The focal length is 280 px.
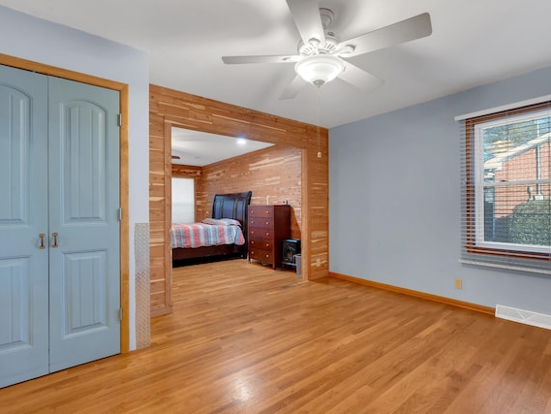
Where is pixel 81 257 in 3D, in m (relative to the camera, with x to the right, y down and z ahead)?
(-1.42, 0.37, 1.99)

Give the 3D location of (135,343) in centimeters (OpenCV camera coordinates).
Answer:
(-113, 110, 221)

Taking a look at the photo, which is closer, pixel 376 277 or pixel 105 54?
pixel 105 54

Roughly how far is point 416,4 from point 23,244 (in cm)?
299

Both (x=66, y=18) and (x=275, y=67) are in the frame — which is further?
(x=275, y=67)

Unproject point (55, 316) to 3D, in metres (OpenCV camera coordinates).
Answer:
(-1.53, 0.76, 1.88)

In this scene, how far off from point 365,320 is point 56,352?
2628mm

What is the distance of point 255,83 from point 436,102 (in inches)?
87.7

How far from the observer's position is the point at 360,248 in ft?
14.1

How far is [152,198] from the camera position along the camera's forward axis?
9.67 feet

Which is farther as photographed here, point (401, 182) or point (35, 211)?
point (401, 182)

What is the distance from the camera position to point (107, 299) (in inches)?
82.1

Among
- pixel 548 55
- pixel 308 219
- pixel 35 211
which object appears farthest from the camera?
pixel 308 219

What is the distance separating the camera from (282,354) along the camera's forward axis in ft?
7.15

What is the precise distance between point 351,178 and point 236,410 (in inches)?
140

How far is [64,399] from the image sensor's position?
1.61m

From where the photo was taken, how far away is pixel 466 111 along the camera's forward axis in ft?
10.7

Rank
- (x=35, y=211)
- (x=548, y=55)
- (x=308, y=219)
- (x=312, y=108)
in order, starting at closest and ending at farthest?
(x=35, y=211), (x=548, y=55), (x=312, y=108), (x=308, y=219)

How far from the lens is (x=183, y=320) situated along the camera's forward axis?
2815 millimetres

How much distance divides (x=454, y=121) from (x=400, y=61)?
1.26m

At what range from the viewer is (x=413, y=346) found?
235 cm

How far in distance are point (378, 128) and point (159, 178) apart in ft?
9.96

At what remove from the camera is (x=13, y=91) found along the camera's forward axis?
1.75 meters
